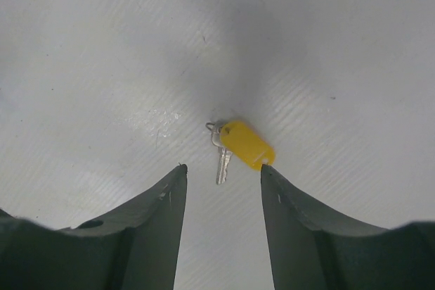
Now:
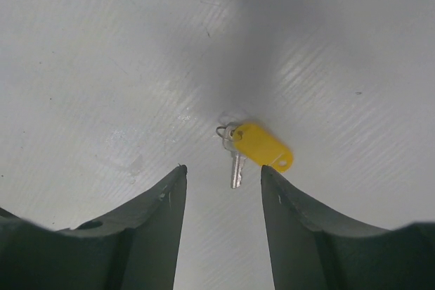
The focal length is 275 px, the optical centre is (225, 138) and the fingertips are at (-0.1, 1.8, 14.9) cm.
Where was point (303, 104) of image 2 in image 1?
[285, 106]
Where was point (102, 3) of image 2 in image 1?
[112, 4]
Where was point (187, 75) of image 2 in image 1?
[183, 74]
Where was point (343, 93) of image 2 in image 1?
[320, 98]
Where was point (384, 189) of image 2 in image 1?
[356, 190]
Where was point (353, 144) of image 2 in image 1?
[328, 145]
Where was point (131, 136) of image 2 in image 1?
[125, 129]
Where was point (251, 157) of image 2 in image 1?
[236, 153]
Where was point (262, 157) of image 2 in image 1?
[247, 154]
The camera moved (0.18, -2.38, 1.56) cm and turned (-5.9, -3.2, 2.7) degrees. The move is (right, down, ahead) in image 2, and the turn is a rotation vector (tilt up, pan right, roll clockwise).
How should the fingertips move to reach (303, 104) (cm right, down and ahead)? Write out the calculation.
In image 1: (285, 106)
Lens distortion: small
With the camera's turn undone = (285, 106) rotated by (5.9, 3.2, -2.7) degrees = (300, 73)
Shift in y = 73 - 104 = -31 px
Pixels from centre = 73 - 138 = -65 px
Depth = (focal length * move down - pixels from centre * move ahead) / shift = (275 * (-2.38) - (-65) * 1.56) / (-31) = (-654.5 - (-101.4)) / (-31) = -553.1 / (-31) = 17.8 cm
Right of the camera = (x - centre x) * depth / focal length = (303 - 225) * 17.8 / 275 = 5.0 cm
Down from the camera = (y - centre y) * depth / focal length = (104 - 138) * 17.8 / 275 = -2.2 cm
Offset = (right, down, depth) - fingertips = (5.0, -2.2, 17.8) - (-0.1, 1.8, 14.9) = (5.1, -4.0, 2.9) cm
Between the fingers? no
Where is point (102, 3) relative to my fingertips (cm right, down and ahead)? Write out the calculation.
In image 1: (112, 4)
Lens distortion: small
With the camera's turn undone = (112, 4) rotated by (5.9, 3.2, -2.7) degrees = (117, -24)
Shift in y = -24 - 3 = -27 px
Pixels from centre = -24 - 138 = -162 px
Depth = (focal length * move down - pixels from centre * move ahead) / shift = (275 * (-2.38) - (-162) * 1.56) / (-27) = (-654.5 - (-252.72)) / (-27) = -401.78 / (-27) = 14.9 cm
Right of the camera = (x - centre x) * depth / focal length = (102 - 225) * 14.9 / 275 = -6.7 cm
Down from the camera = (y - centre y) * depth / focal length = (3 - 138) * 14.9 / 275 = -7.3 cm
Offset = (right, down, depth) - fingertips = (-6.7, -7.3, 14.9) - (-0.1, 1.8, 14.9) = (-6.6, -9.1, 0.0) cm
Between the fingers? no
